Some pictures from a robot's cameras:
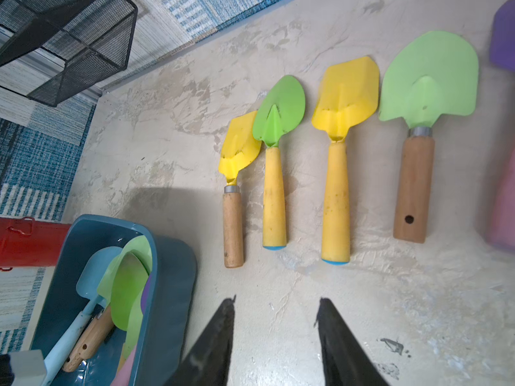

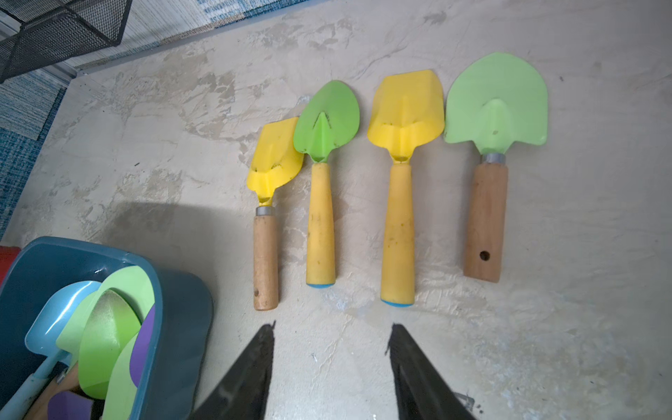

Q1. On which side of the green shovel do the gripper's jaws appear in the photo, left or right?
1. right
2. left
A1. 2

